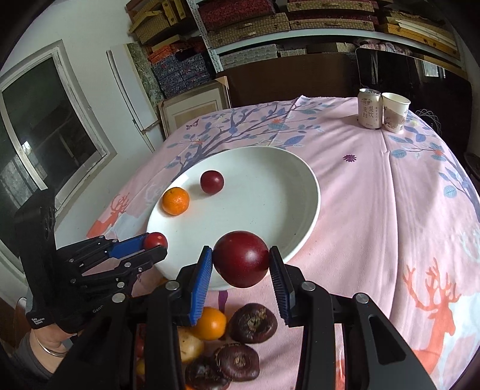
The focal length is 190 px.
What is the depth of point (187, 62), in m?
1.096
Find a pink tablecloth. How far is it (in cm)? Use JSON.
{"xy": [375, 194], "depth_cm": 21.9}
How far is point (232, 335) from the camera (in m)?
0.144
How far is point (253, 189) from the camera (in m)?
0.291
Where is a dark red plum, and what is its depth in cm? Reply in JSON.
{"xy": [241, 262], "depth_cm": 10.7}
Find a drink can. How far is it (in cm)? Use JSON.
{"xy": [370, 109], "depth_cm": 30.2}
